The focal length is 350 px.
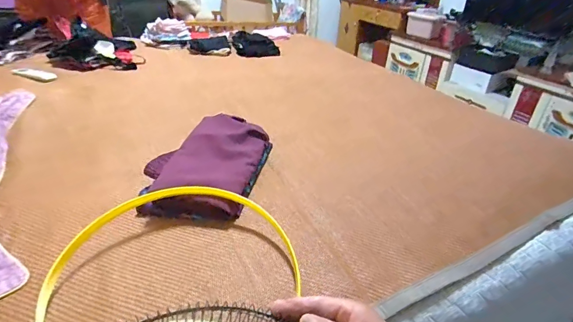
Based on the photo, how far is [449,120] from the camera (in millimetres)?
1368

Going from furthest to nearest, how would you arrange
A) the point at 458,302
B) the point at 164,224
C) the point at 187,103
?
1. the point at 187,103
2. the point at 164,224
3. the point at 458,302

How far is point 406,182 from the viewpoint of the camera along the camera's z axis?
768mm

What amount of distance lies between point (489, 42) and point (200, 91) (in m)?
1.940

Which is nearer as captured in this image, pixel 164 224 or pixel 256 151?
pixel 164 224

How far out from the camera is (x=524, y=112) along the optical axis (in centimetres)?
193.4

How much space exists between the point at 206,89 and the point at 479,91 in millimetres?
1891

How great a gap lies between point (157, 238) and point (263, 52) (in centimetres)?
108.9

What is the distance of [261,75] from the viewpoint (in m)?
1.289

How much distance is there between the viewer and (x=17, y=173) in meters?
0.749

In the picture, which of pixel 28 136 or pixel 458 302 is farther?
pixel 28 136

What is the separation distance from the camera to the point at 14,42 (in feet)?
4.087

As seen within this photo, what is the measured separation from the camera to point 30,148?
82.3 cm

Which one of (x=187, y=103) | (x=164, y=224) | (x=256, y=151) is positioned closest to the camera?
(x=164, y=224)

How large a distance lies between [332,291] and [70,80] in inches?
41.71

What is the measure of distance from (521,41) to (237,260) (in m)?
2.145

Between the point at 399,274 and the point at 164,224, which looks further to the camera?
the point at 164,224

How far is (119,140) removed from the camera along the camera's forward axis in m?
0.902

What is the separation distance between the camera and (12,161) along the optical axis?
775mm

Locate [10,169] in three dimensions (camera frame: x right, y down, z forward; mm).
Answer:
(-566, 18, 753)

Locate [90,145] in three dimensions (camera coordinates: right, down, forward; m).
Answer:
(-0.474, -0.038, 0.877)

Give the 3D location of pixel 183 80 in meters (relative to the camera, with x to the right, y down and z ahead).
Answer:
(-0.354, -0.278, 1.225)

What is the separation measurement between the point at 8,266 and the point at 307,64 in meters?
1.126
